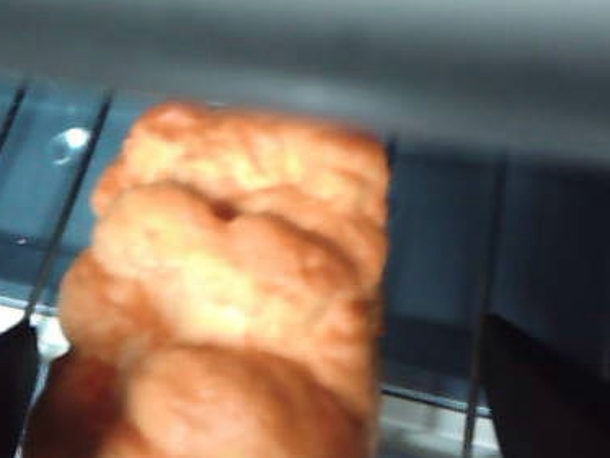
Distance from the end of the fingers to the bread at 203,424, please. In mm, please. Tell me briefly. 27 millimeters in a straight line.
